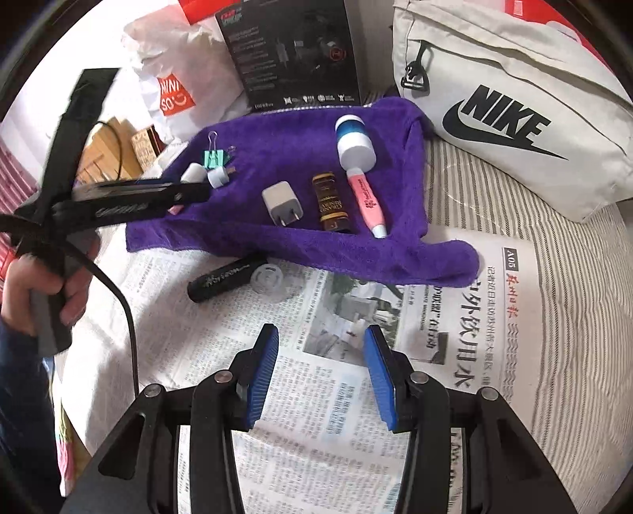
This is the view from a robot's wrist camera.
What's the straight distance from pixel <286, 194> over to pixel <313, 237>, in cm?
Answer:
about 6.2 centimetres
What is the distance between the camera and pixel <313, 237>, in cm?
Answer:
about 16.4 centimetres
In three-dimensional space, how far apart are pixel <275, 264> and pixel <434, 404>, in cm?
Answer:
about 16.7 centimetres
What's the range from the camera to pixel <286, 194>, in cm?
Answer:
about 20.1 centimetres
What is the depth value of pixel <240, 369>, in cm?
Answer:
about 8.1 centimetres
Which is the more faraway one, pixel <359, 473> or pixel <275, 264>?
Answer:
pixel <275, 264>
Relative to the camera, is pixel <515, 322> nearer than pixel <434, 404>?
Answer:
no
